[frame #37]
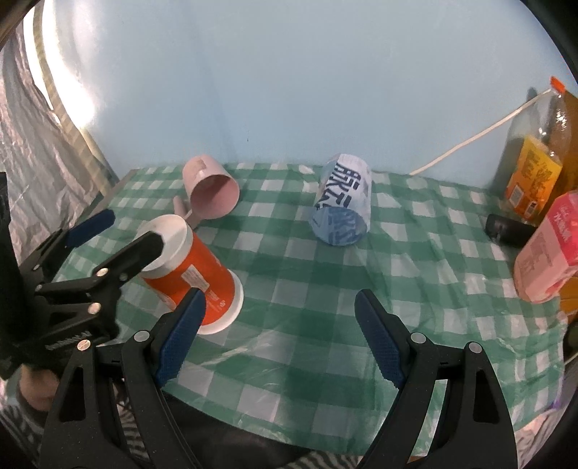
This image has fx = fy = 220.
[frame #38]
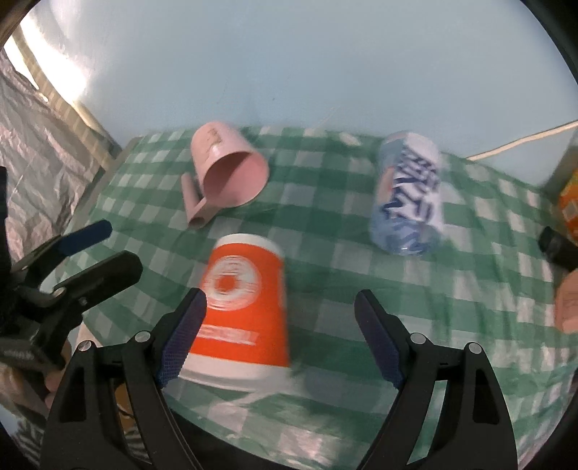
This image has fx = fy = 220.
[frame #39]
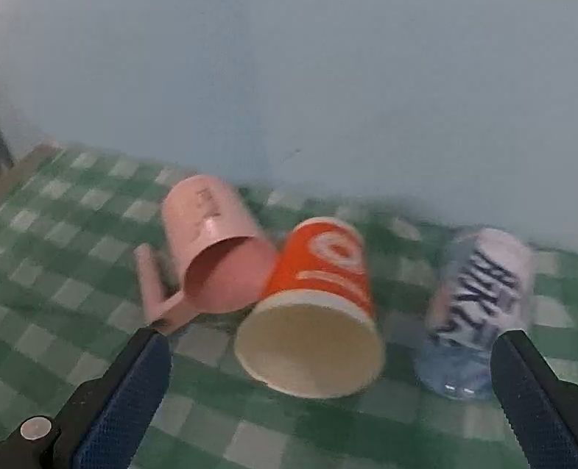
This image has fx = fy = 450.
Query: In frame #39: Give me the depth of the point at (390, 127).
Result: around 36.3 cm
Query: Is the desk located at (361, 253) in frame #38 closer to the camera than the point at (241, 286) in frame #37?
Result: yes
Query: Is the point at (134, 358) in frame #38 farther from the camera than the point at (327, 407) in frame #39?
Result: no
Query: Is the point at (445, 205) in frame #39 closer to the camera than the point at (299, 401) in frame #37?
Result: no
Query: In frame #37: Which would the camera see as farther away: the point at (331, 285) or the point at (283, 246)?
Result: the point at (283, 246)
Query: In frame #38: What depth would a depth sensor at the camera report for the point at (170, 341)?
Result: around 6.9 cm
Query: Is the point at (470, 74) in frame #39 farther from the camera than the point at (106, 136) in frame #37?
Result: no
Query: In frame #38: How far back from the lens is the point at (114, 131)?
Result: around 44.7 cm
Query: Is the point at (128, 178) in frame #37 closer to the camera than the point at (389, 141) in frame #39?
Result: no
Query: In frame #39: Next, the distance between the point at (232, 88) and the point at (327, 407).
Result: around 28.6 cm
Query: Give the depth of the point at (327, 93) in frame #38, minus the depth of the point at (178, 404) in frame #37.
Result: 8.2 cm
